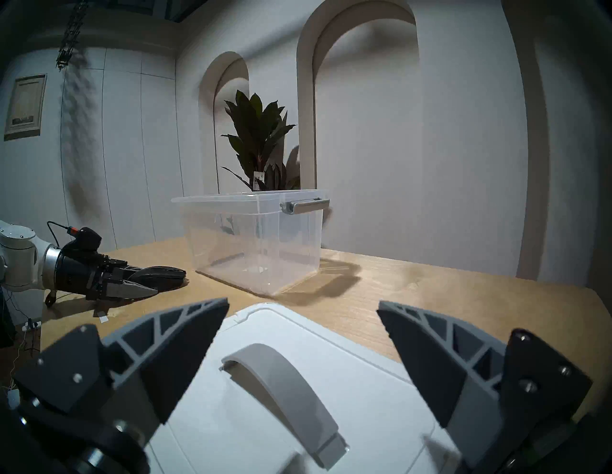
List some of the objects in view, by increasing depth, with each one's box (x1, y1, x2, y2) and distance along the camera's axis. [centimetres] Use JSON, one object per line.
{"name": "white plastic lid", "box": [171, 189, 327, 214], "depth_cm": 31.7}
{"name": "clear plastic storage box", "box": [172, 190, 329, 295], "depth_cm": 34.2}
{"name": "green potted plant", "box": [222, 91, 300, 191], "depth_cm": 145.2}

